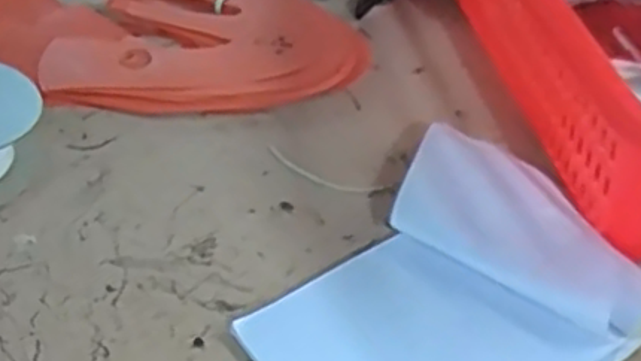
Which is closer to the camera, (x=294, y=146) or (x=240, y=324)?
(x=240, y=324)

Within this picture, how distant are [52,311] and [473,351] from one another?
9.16 inches

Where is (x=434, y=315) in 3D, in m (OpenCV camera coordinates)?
(0.062, 0.075, 0.496)

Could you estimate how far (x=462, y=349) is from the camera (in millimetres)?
485

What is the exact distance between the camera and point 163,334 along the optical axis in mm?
475

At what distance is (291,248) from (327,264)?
0.083ft

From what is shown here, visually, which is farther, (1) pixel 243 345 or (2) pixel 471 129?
(2) pixel 471 129

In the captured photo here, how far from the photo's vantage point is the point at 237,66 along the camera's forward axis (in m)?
0.623

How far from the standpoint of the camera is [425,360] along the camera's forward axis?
18.85 inches

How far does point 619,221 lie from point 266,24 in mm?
290

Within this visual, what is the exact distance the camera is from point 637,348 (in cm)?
50.9

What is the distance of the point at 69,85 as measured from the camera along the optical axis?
591mm

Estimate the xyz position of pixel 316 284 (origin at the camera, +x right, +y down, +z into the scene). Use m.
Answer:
(-0.003, 0.060, 0.508)

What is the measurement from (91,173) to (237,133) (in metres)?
0.105

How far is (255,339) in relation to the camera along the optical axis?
1.563 ft

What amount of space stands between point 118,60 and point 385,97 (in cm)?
19.5

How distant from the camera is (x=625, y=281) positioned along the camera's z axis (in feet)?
1.642

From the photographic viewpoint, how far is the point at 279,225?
0.544 metres

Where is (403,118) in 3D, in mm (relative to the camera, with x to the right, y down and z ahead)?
(57, -43, 623)

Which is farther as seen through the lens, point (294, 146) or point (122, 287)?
point (294, 146)

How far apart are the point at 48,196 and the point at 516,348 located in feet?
0.952
